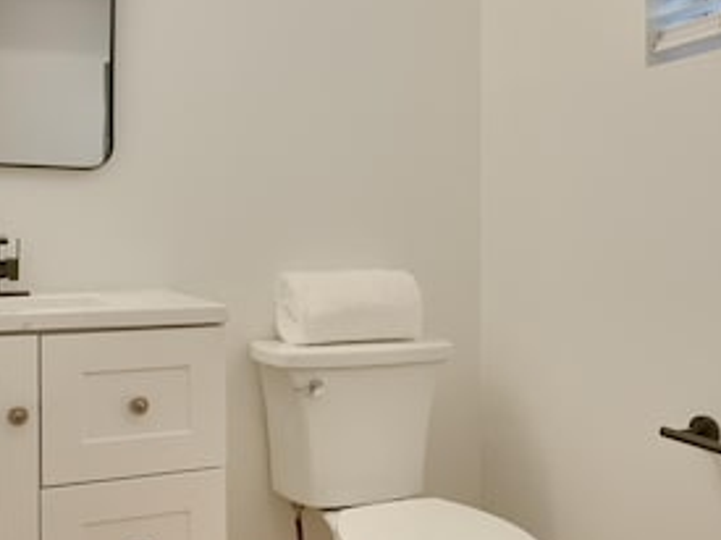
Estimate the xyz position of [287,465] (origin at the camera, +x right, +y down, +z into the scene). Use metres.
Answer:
(-0.17, 0.43, 1.62)

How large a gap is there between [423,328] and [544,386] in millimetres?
309

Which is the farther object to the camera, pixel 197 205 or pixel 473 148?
pixel 473 148

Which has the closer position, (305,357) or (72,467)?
(72,467)

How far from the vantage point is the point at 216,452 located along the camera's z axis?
4.18 feet

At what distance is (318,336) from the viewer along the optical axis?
1583 millimetres

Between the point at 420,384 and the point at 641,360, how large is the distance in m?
0.44

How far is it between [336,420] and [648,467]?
0.61 m

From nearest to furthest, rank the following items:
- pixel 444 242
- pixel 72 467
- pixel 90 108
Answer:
pixel 72 467, pixel 90 108, pixel 444 242

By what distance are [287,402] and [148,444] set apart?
44cm

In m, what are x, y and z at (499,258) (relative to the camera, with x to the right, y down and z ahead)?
(0.34, -0.03, 1.94)

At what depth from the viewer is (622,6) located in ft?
5.20

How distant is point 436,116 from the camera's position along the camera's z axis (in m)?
1.93

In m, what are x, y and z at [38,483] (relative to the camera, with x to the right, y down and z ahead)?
(-0.53, 0.35, 1.13)

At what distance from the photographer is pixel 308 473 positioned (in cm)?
157

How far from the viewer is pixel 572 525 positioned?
5.65ft

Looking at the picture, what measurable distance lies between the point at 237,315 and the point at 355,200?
42 centimetres

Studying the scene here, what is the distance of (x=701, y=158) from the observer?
1438 mm

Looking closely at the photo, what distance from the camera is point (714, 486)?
1.42 meters

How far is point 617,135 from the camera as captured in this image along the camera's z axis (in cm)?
160

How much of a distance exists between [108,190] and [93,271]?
0.18m

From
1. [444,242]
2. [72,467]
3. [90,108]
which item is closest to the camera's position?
[72,467]

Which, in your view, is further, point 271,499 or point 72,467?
point 271,499
